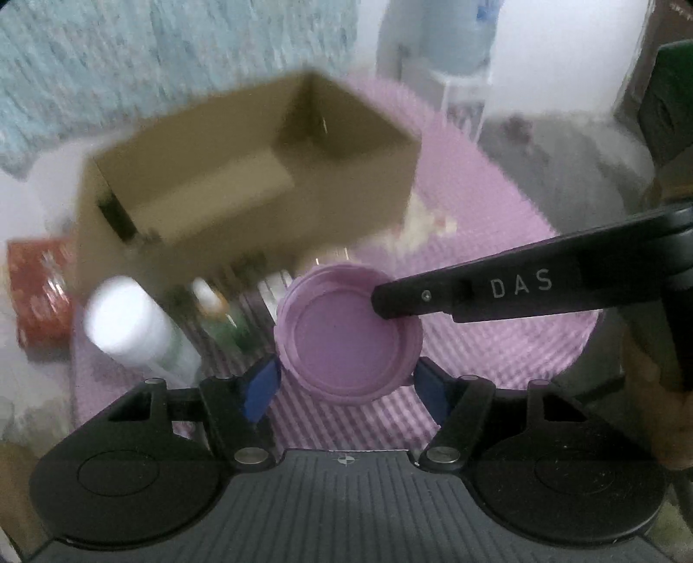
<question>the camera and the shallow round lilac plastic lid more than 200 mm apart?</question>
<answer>No.</answer>
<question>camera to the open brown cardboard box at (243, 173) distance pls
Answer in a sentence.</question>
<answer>It's about 368 mm away.</answer>
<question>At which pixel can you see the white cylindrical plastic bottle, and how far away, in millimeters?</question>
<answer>(130, 322), 157 mm</answer>
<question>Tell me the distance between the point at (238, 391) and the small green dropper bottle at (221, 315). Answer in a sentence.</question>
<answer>I'd say 113 mm.</answer>
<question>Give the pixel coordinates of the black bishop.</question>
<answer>I don't see the black bishop anywhere in the frame.</answer>
